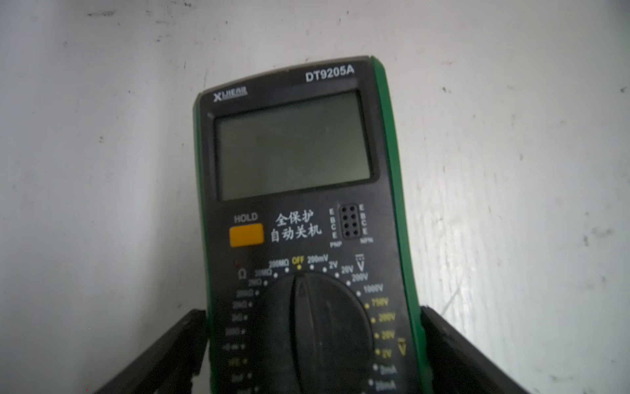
**Question:** By how much should the gripper move forward to bring its tips level with the green-edged black multimeter at (293,146), in millimeters? No need to be exact.
**Answer:** 26mm

**Question:** Compute the x-y correction (end-effector frame, no approach) needed to point the gripper at the green-edged black multimeter at (293,146). I need it in millimeters. No need to be exact.
**Answer:** left 7mm / up 63mm

